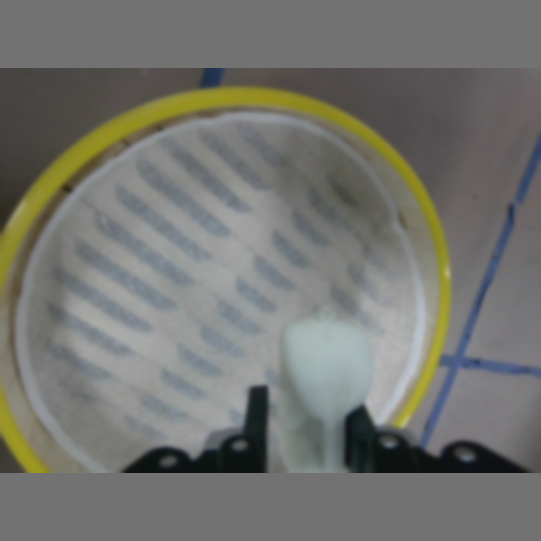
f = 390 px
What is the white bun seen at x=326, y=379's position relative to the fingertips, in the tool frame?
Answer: right 8 mm, up 17 mm, back 7 mm
